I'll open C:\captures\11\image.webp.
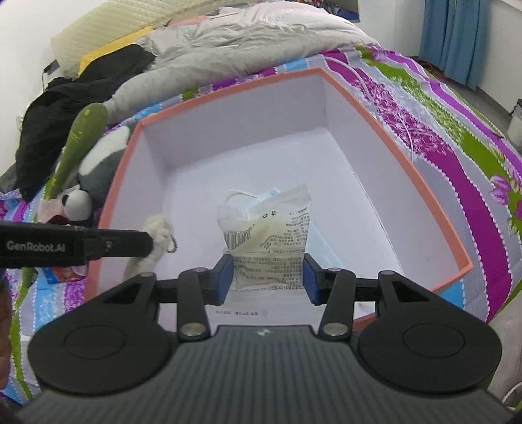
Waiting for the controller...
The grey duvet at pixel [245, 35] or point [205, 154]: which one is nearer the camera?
point [205, 154]

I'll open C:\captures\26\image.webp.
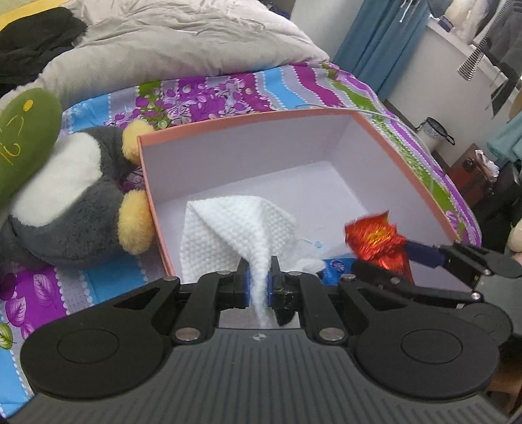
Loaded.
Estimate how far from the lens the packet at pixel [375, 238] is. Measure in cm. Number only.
19.8

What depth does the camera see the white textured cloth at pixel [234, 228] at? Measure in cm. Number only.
14.5

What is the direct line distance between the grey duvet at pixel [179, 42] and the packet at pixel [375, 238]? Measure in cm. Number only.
47.7

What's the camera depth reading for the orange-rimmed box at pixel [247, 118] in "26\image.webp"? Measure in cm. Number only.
26.1

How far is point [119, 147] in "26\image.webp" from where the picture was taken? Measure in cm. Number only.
23.1

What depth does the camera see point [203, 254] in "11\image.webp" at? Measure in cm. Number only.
30.3

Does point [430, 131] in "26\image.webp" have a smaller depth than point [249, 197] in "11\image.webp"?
No.

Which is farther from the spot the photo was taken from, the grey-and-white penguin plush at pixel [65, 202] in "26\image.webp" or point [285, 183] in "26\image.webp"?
point [285, 183] in "26\image.webp"

